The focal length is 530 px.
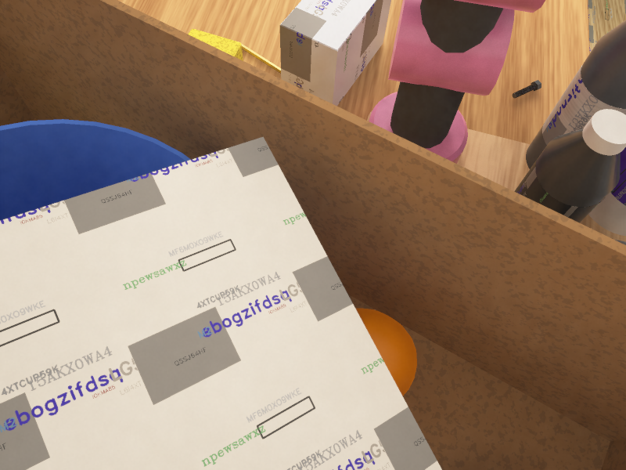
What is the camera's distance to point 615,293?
0.27m

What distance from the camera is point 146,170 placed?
1.116 feet

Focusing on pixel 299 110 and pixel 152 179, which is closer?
pixel 152 179

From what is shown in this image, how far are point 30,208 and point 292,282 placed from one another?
215 millimetres

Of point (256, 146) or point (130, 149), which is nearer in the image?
point (256, 146)

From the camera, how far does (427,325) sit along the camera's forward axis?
16.64 inches

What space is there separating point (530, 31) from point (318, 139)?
1.453 ft

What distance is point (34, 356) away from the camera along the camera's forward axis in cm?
21.2

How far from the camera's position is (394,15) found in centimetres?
62.2

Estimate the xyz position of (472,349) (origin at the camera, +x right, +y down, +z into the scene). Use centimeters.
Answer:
(12.3, 8.9, 41.4)

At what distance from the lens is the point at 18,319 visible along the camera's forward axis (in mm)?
215

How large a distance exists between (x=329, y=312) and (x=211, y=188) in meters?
0.08

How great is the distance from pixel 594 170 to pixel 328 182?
19.9 centimetres

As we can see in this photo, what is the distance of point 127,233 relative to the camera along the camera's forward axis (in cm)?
24.0

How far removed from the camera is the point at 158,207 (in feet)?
0.82

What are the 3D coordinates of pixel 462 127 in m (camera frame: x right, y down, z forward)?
(0.142, -0.102, 0.506)

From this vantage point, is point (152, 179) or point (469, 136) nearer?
point (152, 179)
